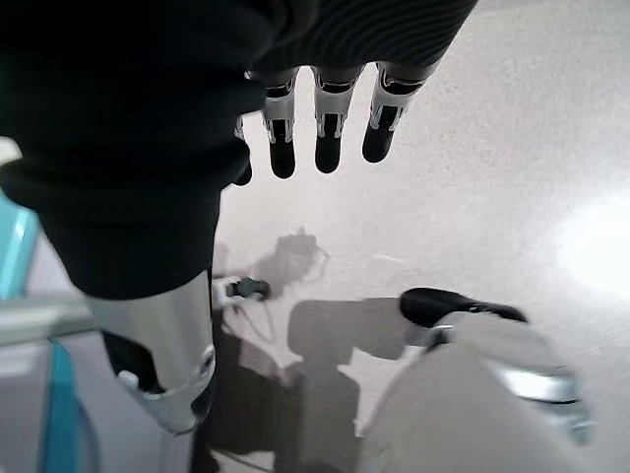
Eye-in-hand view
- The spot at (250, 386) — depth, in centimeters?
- ~69 centimeters
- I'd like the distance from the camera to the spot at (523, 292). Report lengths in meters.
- ~0.48 meters
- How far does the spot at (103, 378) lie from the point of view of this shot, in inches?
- ~17 inches
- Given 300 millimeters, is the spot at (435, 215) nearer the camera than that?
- no
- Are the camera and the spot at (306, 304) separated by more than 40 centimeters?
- yes
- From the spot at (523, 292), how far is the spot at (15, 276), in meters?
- ~0.71 meters
